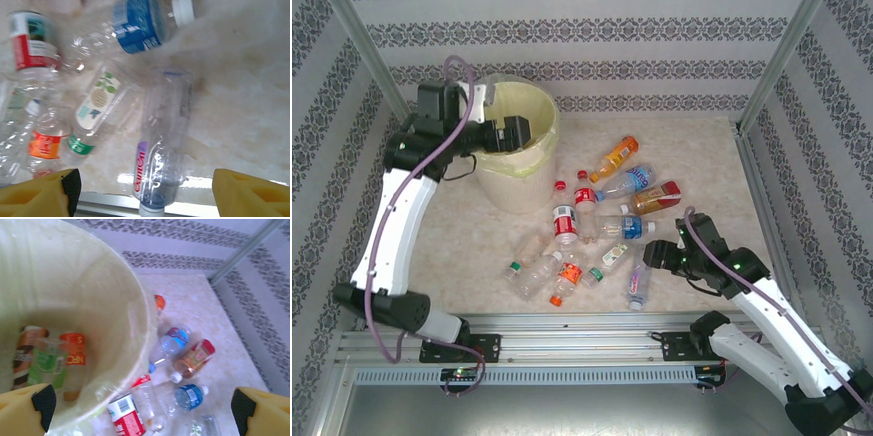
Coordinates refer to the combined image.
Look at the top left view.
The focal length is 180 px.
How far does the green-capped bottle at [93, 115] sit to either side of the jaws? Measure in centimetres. It comes to 6.4 centimetres left.
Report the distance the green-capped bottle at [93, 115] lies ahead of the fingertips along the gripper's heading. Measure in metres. 0.126 metres more.
